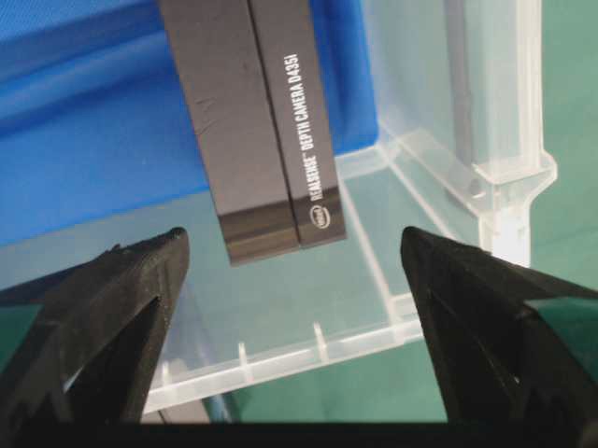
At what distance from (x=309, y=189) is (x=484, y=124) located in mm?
74

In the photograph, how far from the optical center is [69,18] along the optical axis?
28.7 cm

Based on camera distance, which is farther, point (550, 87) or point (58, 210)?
point (550, 87)

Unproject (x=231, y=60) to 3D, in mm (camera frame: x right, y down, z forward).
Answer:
(-21, -58, 217)

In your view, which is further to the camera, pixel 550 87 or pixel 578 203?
pixel 578 203

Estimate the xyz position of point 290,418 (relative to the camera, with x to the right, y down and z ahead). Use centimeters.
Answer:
(0.0, 15.7, 46.7)

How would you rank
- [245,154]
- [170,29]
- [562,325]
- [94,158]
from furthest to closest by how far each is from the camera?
[94,158] → [245,154] → [170,29] → [562,325]

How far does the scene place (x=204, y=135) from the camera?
22.8 cm

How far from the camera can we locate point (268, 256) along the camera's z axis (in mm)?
257

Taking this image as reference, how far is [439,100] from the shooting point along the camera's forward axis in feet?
0.856

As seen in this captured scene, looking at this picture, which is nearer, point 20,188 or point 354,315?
point 354,315

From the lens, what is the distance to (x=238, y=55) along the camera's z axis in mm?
216

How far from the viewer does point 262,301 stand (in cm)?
25.3

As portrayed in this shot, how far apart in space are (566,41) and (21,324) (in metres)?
0.361

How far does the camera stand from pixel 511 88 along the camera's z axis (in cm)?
19.6

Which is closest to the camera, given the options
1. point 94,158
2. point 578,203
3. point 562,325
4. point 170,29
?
point 562,325

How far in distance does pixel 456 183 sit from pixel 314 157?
0.060 m

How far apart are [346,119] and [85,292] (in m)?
0.233

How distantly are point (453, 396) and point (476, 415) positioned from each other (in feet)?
0.035

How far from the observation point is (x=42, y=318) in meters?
0.101

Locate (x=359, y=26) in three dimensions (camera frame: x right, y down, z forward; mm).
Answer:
(35, -97, 299)

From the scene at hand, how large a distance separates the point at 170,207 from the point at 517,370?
261 millimetres

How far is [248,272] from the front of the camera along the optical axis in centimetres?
27.3
